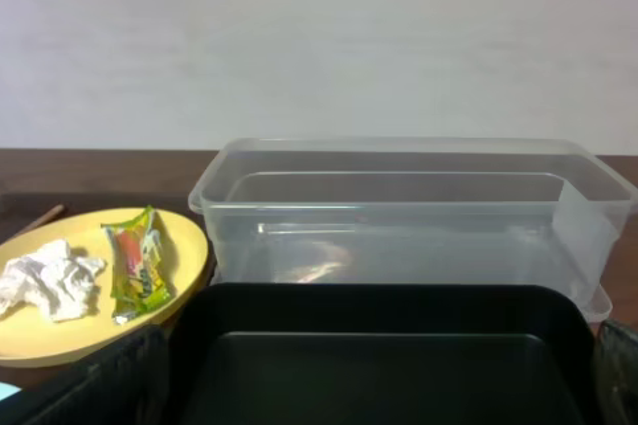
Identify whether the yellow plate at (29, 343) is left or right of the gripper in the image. The yellow plate at (29, 343)? left.
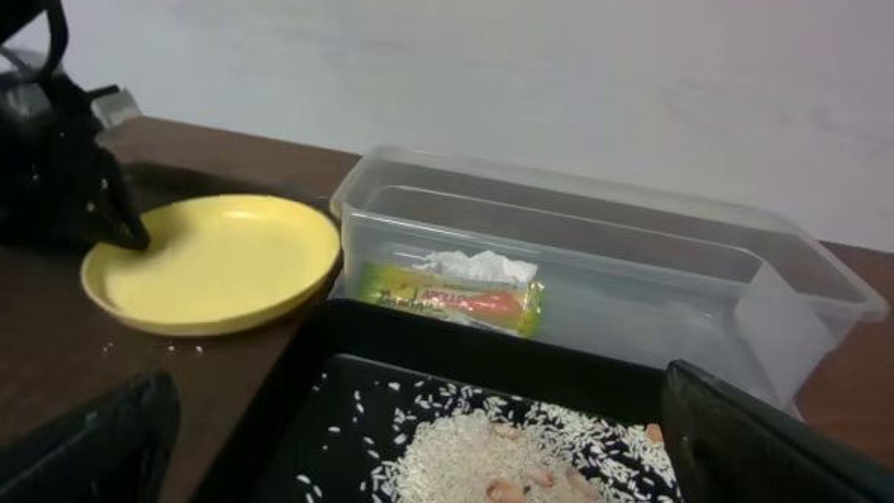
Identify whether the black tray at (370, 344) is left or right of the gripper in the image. The black tray at (370, 344)? left.
